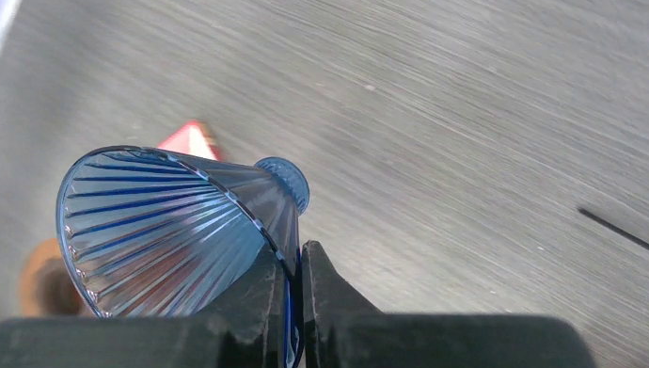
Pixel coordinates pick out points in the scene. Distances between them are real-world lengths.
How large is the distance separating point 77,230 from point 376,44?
0.340 m

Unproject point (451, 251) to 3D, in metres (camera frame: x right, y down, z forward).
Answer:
(0.120, 0.065, 0.392)

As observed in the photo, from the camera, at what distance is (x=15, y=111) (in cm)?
51.6

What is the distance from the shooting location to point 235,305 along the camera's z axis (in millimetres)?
83

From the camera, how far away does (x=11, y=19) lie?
518 millimetres

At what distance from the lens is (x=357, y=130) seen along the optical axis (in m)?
0.412

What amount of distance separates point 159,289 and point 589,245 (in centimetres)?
36.4

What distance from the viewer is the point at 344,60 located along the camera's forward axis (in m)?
0.416

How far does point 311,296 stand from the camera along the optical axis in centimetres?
8.9

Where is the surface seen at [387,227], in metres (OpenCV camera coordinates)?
(0.062, 0.043, 0.405)

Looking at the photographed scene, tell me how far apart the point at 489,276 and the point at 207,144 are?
1.017 ft

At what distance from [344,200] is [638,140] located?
0.258 metres

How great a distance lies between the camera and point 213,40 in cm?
44.9

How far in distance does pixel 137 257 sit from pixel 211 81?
1.096 feet

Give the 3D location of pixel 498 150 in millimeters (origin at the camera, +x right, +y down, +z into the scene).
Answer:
(160, -31, 383)

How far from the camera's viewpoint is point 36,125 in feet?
1.667

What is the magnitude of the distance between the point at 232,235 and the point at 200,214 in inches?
0.65

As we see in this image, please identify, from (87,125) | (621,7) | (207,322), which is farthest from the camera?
(87,125)

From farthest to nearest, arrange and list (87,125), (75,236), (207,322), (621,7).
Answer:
(87,125)
(621,7)
(75,236)
(207,322)

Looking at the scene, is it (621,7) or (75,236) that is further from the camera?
(621,7)

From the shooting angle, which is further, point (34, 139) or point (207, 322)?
point (34, 139)

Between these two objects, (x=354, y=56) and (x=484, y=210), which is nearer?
(x=484, y=210)

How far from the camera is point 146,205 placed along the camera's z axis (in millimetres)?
150
